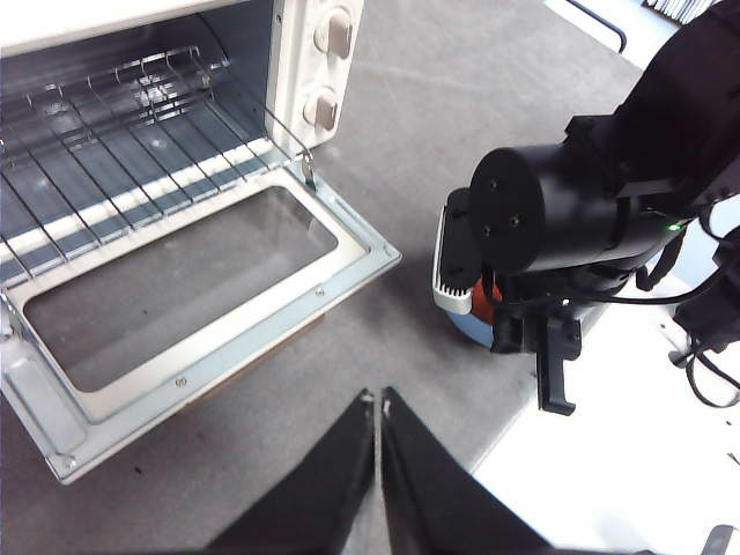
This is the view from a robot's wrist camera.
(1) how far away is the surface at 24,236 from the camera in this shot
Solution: 38.7 centimetres
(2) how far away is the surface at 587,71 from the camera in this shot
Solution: 82.6 centimetres
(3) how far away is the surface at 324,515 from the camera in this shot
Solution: 7.2 centimetres
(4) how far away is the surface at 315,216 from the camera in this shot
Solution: 48.9 centimetres
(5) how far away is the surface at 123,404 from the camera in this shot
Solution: 32.8 centimetres
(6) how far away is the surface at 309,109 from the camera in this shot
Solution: 48.3 centimetres
